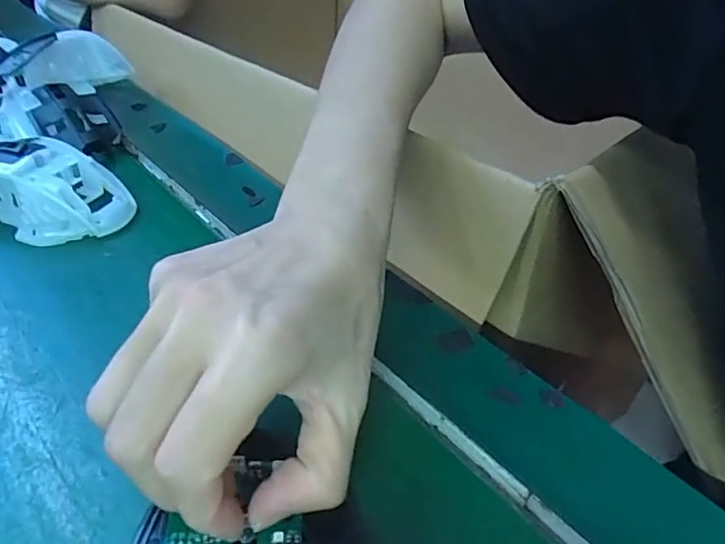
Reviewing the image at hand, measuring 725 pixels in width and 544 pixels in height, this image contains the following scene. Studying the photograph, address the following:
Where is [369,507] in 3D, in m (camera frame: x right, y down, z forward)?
(0.002, 0.092, 0.213)

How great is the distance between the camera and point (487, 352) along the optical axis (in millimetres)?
254

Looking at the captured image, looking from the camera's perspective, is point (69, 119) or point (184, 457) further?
point (69, 119)

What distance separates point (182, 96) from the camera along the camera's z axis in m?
0.458

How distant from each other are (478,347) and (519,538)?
8.2 centimetres

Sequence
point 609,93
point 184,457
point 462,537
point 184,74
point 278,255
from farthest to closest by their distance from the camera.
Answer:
point 184,74 → point 609,93 → point 462,537 → point 278,255 → point 184,457

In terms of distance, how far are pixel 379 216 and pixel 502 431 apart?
10.1 centimetres

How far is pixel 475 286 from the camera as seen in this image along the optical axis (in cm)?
30.2

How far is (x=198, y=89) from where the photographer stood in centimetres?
43.5

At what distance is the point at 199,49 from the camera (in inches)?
16.06

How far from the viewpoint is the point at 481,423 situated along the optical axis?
22.6 cm

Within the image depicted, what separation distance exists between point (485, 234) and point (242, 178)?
16.3 cm

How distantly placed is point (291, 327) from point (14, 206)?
0.744 ft

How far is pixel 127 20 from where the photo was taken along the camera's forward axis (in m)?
0.467

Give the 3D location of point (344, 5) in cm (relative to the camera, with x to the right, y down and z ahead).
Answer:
(-2.6, -37.0, 75.8)

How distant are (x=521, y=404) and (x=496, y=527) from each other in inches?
2.02

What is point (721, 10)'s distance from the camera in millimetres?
200

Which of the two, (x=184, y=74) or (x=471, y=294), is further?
(x=184, y=74)

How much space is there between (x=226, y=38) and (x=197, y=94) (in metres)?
0.433

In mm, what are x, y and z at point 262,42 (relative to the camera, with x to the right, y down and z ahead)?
(-163, -372, 869)

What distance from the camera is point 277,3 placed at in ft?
2.514

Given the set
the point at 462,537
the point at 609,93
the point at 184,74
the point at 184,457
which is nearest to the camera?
the point at 184,457

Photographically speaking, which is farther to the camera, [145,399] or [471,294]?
[471,294]
